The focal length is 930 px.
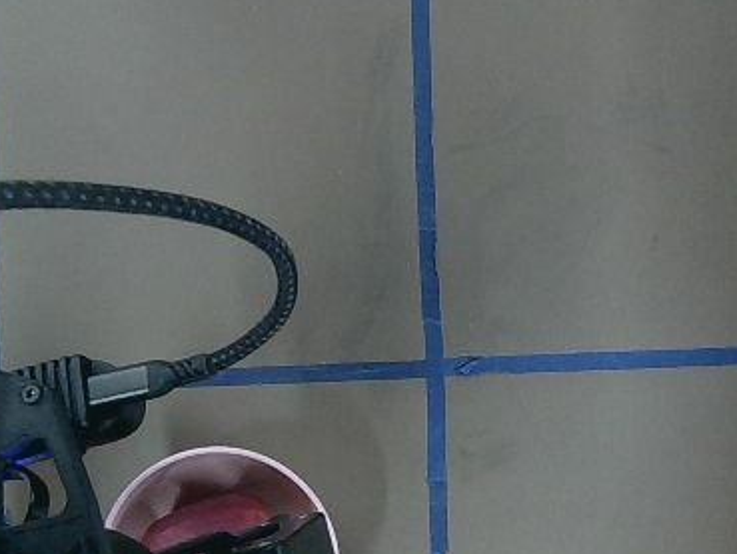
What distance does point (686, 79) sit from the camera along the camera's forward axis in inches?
20.41

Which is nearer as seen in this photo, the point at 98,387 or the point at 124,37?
the point at 98,387

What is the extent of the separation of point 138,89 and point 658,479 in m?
0.353

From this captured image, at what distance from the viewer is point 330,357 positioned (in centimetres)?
50.5

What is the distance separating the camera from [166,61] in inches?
19.89

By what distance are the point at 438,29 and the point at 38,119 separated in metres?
0.222

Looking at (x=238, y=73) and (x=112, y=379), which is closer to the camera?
(x=112, y=379)

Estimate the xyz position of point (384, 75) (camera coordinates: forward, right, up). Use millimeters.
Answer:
(511, 8, 109)

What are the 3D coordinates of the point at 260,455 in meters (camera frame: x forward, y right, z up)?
(0.460, -0.054, -0.089)

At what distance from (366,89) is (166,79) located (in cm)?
10.9

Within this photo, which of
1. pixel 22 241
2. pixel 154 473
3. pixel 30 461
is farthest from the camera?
pixel 22 241

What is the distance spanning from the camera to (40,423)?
264mm

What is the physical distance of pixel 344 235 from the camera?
0.507 meters

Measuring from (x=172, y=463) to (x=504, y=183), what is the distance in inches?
9.07

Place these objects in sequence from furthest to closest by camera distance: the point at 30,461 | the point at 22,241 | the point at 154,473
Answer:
the point at 22,241, the point at 154,473, the point at 30,461

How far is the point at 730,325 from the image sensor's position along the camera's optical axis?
0.515 meters

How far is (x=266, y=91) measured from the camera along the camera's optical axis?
19.98 inches

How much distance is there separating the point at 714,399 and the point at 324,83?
0.272 m

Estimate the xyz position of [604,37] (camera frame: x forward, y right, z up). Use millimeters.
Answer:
(517, 126, 129)

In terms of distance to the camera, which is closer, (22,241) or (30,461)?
(30,461)

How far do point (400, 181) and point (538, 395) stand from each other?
0.454 ft

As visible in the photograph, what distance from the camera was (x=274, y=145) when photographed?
1.663 feet

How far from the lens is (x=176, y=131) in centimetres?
50.4
